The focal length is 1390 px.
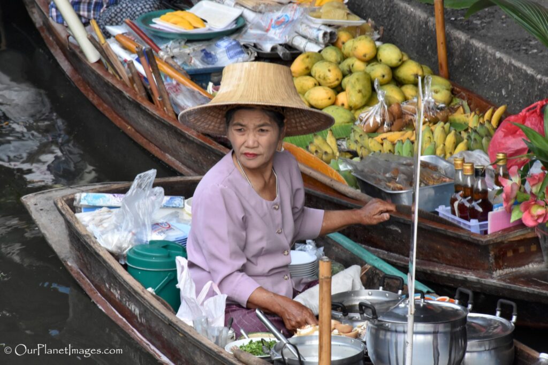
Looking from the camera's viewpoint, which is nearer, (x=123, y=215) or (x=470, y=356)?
(x=470, y=356)

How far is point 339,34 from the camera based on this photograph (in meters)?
10.8

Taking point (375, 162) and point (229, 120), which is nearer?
point (229, 120)

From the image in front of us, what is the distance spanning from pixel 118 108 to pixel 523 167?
543cm

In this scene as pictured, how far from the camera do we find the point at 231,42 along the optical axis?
37.3 ft

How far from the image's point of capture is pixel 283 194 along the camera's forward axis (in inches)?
220

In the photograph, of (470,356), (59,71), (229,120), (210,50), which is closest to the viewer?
(470,356)

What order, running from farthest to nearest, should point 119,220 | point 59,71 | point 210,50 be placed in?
point 59,71
point 210,50
point 119,220

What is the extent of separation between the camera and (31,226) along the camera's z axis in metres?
9.04

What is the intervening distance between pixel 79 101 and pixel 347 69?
3.66 meters

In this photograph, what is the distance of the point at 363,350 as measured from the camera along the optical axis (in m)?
4.28

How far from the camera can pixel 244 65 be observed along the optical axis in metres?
5.37

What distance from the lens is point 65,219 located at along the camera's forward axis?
22.3ft

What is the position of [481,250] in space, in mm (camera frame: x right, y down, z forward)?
(924, 301, 6173)

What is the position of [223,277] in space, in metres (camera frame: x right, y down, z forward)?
(-0.19, 0.35, 5.12)

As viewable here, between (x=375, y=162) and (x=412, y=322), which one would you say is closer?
(x=412, y=322)

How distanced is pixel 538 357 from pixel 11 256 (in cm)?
458

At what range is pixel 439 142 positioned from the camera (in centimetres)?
817

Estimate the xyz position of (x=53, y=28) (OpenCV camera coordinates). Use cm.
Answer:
(-202, -142, 1273)

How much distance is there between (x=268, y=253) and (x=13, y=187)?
5035 mm

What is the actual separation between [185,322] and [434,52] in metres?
6.03

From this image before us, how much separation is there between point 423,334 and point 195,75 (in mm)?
7245

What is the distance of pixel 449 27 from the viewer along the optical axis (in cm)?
1071
